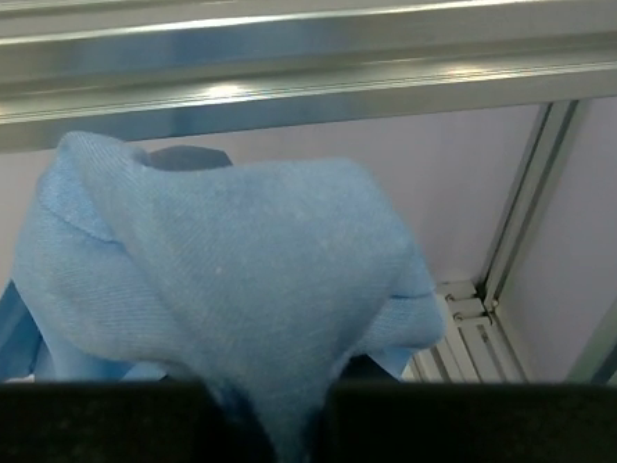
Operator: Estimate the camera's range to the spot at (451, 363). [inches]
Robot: 24.4 in.
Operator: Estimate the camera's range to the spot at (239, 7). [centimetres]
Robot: 12.8 cm.
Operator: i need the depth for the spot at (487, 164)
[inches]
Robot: 23.5 in.
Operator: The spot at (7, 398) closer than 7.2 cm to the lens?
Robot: Yes.
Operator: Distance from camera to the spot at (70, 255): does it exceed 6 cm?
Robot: Yes.
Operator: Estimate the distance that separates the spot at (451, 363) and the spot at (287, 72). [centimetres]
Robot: 54.3 cm.
